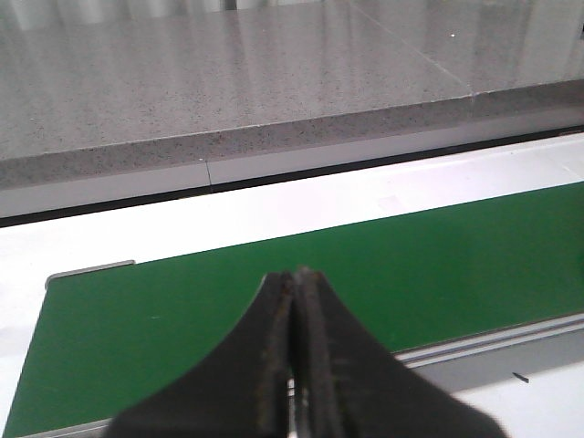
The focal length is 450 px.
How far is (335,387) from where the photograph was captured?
62 mm

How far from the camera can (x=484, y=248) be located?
1.368 ft

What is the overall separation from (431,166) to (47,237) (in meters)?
0.529

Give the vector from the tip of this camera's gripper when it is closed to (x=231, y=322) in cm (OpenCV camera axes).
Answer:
(-4.9, 6.6, 24.9)

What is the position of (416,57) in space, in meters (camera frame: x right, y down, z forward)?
(0.205, -0.236, 0.750)

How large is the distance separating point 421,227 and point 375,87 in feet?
0.960

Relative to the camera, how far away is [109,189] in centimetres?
60.9

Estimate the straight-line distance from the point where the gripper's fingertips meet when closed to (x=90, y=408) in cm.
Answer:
26.7

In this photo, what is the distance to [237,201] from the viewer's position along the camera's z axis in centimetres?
62.1

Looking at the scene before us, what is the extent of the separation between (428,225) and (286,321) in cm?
38.6

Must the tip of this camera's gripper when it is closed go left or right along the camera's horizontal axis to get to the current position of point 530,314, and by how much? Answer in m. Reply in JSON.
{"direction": "right", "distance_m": 0.186}

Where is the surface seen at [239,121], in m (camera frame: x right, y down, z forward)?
(-0.072, -0.105, 0.602)

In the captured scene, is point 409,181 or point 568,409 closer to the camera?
point 568,409

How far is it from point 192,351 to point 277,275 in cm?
26.7

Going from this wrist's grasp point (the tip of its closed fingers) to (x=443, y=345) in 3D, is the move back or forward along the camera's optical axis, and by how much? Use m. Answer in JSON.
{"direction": "forward", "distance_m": 0.223}

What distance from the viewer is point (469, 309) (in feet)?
1.183

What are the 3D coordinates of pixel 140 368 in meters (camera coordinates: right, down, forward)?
(-0.113, 0.125, 0.338)

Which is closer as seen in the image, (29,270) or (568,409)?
(568,409)

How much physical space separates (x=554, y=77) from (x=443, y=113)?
0.175m

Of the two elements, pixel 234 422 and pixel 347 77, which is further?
pixel 347 77

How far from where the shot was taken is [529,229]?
436 millimetres

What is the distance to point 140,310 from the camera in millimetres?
382

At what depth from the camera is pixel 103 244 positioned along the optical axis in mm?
560

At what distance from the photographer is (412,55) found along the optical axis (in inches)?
29.90

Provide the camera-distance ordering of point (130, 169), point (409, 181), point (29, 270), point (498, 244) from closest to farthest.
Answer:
1. point (498, 244)
2. point (29, 270)
3. point (130, 169)
4. point (409, 181)

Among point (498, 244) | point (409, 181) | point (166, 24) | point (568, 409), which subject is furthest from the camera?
point (166, 24)
